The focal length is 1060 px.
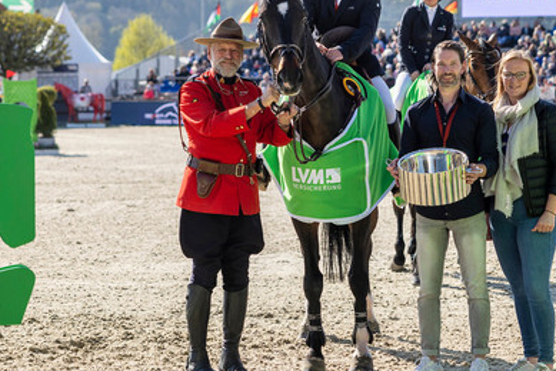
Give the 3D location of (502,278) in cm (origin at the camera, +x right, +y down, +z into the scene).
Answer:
(197, 82, 937)

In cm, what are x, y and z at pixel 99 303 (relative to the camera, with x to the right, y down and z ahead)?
(-140, 92, 832)

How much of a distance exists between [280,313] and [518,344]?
1.85 metres

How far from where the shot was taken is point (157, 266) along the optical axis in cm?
1003

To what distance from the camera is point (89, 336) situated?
284 inches

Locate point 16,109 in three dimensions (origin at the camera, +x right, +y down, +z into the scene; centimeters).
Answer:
(-120, -35, 487)

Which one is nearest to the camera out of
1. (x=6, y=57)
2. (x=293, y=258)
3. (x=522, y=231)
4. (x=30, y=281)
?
(x=30, y=281)

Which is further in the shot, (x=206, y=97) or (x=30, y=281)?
(x=206, y=97)

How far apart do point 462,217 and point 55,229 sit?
7.64 m

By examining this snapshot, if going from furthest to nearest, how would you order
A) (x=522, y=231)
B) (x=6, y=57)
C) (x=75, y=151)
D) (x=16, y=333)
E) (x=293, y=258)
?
(x=6, y=57) > (x=75, y=151) > (x=293, y=258) > (x=16, y=333) > (x=522, y=231)

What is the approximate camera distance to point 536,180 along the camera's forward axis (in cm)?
582

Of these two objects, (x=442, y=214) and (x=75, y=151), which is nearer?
(x=442, y=214)

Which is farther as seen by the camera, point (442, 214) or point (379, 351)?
point (379, 351)

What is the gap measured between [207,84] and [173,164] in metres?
16.0

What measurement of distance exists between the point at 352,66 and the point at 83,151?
792 inches

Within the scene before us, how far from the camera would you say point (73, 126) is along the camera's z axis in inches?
1714

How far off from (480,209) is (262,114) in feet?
4.44

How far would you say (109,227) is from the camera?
41.6 feet

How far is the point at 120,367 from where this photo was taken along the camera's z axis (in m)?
6.40

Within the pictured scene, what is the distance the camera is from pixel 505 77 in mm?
5936

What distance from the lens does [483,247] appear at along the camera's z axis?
5967 mm

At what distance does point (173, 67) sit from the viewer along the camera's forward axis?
7146 cm

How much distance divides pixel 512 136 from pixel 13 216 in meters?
2.73
